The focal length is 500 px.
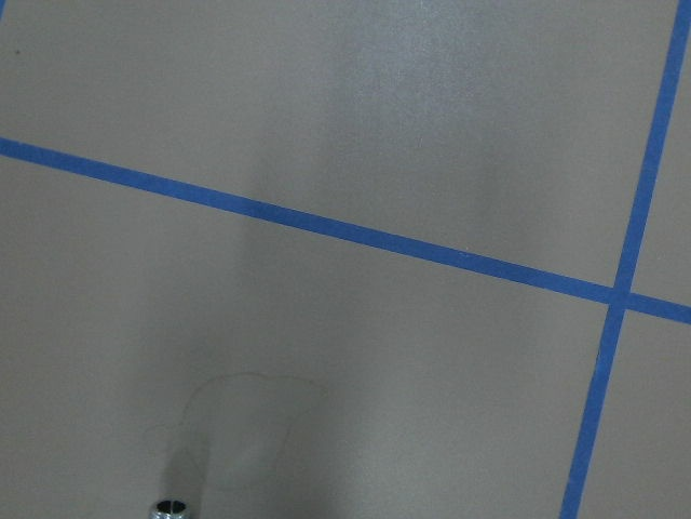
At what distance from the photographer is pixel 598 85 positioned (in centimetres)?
29.7

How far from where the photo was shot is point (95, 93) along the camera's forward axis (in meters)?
0.294

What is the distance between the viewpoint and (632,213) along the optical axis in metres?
0.296

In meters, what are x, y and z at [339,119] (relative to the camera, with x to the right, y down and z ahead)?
(-0.004, -0.082, 0.295)

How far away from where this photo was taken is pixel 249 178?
29.4cm

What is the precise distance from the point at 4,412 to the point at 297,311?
18.0 cm

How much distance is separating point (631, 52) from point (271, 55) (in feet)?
0.706

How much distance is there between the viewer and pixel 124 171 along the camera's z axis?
29.2 centimetres

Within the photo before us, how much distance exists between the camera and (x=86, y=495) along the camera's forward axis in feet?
0.949

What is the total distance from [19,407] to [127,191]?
0.460ft

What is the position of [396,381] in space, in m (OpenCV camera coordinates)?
(0.030, 0.072, 0.293)

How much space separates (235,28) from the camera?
0.969 feet

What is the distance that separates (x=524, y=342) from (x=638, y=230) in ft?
0.313

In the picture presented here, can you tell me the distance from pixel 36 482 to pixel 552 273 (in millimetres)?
327

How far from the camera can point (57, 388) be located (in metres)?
0.290

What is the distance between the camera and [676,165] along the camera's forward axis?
11.68 inches

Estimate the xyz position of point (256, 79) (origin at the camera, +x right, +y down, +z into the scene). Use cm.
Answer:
(-5.3, -10.5, 29.5)

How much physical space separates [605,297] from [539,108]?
0.119 m
